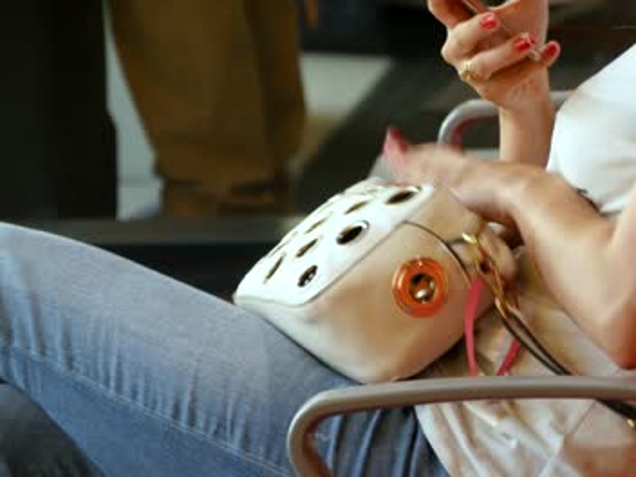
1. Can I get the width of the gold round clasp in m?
0.05 metres
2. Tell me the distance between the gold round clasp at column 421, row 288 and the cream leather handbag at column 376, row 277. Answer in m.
0.04 metres
